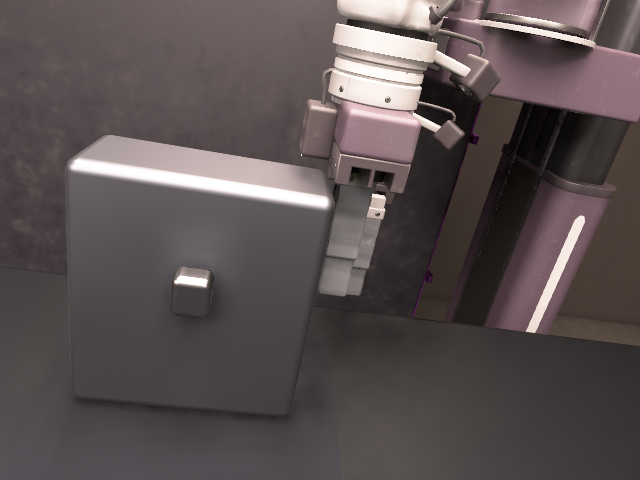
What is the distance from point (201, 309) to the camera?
296mm

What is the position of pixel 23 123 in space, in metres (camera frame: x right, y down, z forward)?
(-0.645, -0.254, 1.059)

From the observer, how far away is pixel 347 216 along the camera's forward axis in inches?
14.38

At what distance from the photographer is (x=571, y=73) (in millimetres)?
598

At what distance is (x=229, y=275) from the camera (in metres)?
0.310

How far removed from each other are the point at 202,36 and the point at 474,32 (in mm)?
624

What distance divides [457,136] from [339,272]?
0.218 metres

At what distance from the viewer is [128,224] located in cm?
29.1

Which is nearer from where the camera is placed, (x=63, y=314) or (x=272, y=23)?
(x=63, y=314)

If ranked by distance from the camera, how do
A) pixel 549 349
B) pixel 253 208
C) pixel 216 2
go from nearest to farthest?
pixel 253 208, pixel 549 349, pixel 216 2

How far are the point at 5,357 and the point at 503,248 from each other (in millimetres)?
799

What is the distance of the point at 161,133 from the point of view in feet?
3.566

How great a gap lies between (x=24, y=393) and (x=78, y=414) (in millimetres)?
44

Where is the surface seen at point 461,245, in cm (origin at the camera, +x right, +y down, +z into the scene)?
(62.0, 2.4, 213.2)

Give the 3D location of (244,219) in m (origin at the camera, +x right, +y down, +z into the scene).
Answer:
(-0.046, -0.012, 0.294)

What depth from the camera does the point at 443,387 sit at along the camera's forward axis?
439 mm

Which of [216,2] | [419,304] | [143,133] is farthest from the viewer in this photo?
[419,304]

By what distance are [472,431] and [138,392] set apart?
0.262m

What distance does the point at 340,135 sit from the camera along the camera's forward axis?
1.010 feet

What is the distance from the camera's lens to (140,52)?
39.91 inches

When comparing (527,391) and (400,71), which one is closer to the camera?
(400,71)

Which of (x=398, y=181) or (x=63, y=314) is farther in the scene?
(x=63, y=314)

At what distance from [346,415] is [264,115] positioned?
82.8 cm
